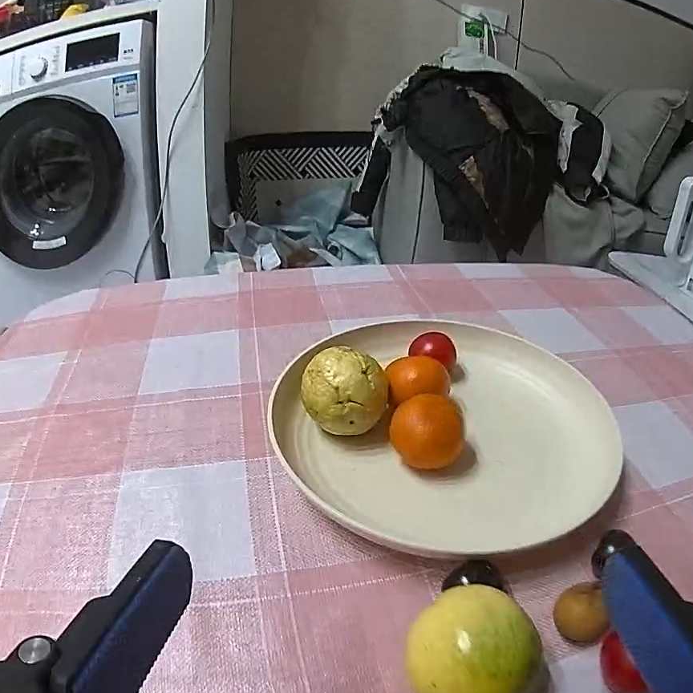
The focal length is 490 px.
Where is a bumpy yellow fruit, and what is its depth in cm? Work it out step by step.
Pixel: (343, 391)
Edges: (344, 346), (344, 437)
Size in the image = 437 - 346 = 91 px
Actual size ~ 4.8 cm
Depth = focal length * actual size / size in the image = 490 * 4.8 / 91 = 25.8 cm
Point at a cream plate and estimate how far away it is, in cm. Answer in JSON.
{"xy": [490, 494], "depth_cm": 24.8}
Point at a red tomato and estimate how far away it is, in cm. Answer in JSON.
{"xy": [434, 350], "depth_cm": 31.4}
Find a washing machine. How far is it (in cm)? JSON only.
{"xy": [49, 173], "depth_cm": 104.1}
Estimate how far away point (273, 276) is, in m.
0.457
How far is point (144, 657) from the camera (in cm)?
8.1
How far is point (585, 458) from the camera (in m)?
0.262
